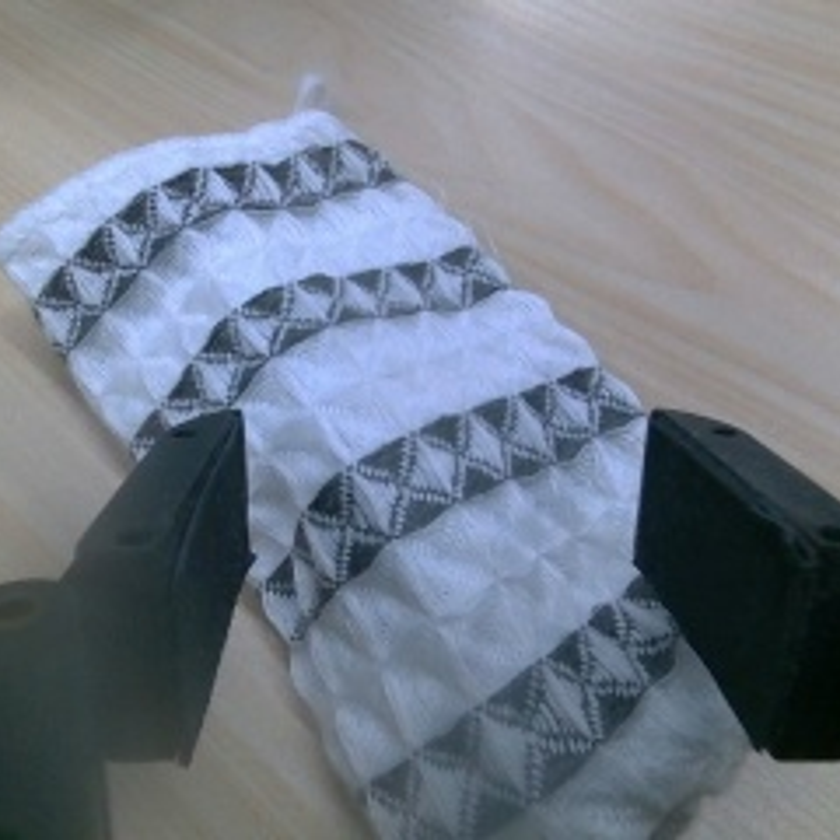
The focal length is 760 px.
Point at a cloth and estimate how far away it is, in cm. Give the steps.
Location: (246, 274)
Opposite edges: (252, 584), (592, 355)
Span in the image = sqrt((592 - 252)**2 + (584 - 355)**2) = 410 px
Real span ~ 6.8 cm
Distance = focal length * real span / span in the image = 760 * 6.8 / 410 = 12.6 cm
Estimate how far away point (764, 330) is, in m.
0.160
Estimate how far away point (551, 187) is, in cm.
18.2
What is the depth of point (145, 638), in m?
0.068
